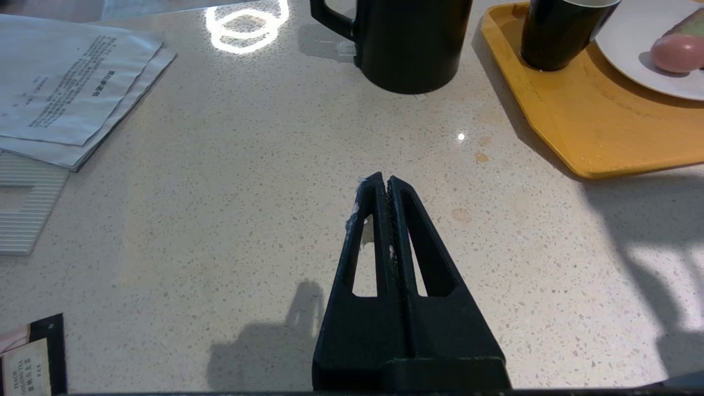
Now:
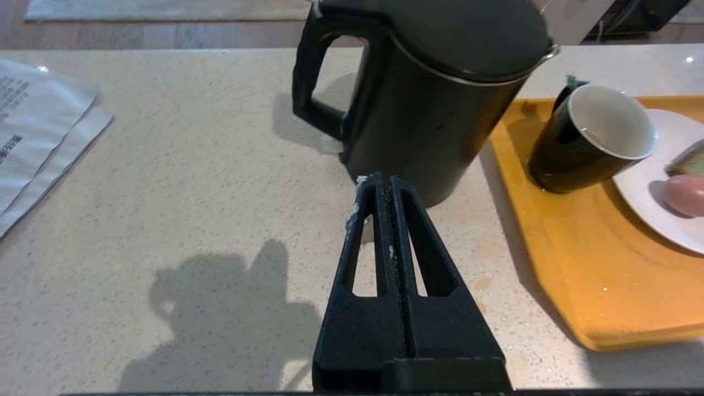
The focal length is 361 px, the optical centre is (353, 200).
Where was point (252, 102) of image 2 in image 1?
[280, 33]
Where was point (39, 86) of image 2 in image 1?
[122, 39]
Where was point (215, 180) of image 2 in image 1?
[256, 87]
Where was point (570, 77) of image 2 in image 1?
out of view
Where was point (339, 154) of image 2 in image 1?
[353, 57]
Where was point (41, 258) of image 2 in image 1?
[136, 146]
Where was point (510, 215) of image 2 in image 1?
[506, 91]
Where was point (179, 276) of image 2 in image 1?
[235, 150]
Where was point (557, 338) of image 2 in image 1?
[555, 176]
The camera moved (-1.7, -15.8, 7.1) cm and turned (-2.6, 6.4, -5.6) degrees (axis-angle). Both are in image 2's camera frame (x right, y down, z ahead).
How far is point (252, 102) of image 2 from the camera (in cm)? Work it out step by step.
In image 1: (280, 33)
Lens distortion: small
Corrected for the turn = (280, 33) rotated by (2.6, -6.4, 5.6) degrees = (253, -1)
Disparity in y = -1 - 102 = -103 px
Pixels from centre = -1 - 200 = -201 px
Depth = (focal length * move down - pixels from centre * move ahead) / disparity = (361 * (-15.8) - (-201) * 7.1) / (-103) = (-5703.8 - (-1427.1)) / (-103) = -4276.7 / (-103) = 41.5 cm
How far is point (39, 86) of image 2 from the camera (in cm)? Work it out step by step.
In image 1: (122, 39)
Lens distortion: small
Corrected for the turn = (122, 39) rotated by (2.6, -6.4, 5.6) degrees = (74, -22)
Disparity in y = -22 - 86 = -108 px
Pixels from centre = -22 - 200 = -222 px
Depth = (focal length * move down - pixels from centre * move ahead) / disparity = (361 * (-15.8) - (-222) * 7.1) / (-108) = (-5703.8 - (-1576.2)) / (-108) = -4127.6 / (-108) = 38.2 cm
